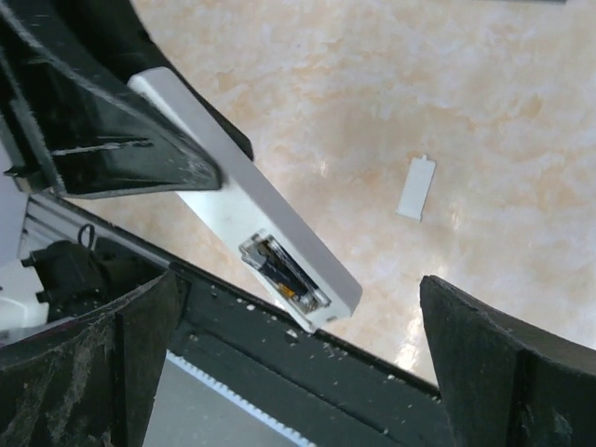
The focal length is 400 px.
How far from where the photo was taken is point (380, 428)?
0.416 metres

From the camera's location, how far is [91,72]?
0.170 meters

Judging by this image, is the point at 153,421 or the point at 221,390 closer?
the point at 221,390

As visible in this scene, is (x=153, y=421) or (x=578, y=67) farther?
(x=153, y=421)

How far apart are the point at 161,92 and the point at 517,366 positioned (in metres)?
0.167

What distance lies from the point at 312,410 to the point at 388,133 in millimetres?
316

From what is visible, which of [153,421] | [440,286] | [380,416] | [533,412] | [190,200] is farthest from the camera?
[153,421]

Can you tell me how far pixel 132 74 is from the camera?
188mm

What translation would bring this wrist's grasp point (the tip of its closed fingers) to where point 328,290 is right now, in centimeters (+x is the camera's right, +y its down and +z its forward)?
(1.5, 1.1, 4.5)

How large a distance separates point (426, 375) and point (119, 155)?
35.0 cm

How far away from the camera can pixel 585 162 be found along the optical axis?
333mm

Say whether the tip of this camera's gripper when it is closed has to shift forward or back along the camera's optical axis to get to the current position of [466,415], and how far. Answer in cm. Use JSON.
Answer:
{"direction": "back", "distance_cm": 4.4}

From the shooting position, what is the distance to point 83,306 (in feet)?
1.559

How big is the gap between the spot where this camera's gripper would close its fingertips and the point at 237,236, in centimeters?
5.9

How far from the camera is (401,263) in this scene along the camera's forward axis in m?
0.410

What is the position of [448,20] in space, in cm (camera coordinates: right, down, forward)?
(14.7, -19.8, 38.6)

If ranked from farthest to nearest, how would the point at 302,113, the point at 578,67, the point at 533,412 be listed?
the point at 302,113, the point at 578,67, the point at 533,412

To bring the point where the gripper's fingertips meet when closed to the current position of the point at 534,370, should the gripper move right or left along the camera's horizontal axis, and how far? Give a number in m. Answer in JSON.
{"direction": "right", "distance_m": 0.045}

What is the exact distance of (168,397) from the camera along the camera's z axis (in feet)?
1.843

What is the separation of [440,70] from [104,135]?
1.065 feet

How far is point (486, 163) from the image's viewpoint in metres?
0.370

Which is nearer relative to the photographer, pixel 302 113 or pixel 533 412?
pixel 533 412

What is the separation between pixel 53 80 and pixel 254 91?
0.336 metres

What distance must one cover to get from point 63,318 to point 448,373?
486 millimetres

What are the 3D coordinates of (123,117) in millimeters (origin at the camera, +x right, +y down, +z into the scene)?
(-77, -47, 180)

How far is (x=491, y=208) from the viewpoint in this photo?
369 mm

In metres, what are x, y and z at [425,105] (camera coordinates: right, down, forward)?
(0.127, -0.117, 0.398)
